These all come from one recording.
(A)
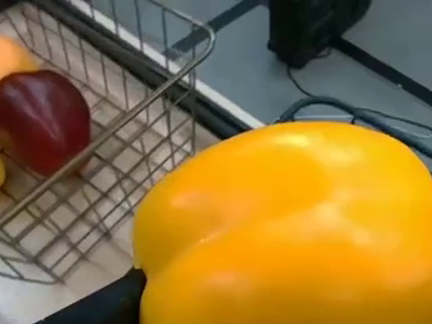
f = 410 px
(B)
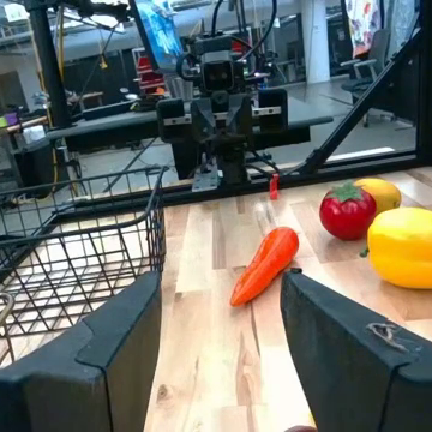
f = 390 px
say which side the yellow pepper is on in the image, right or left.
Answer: Right.
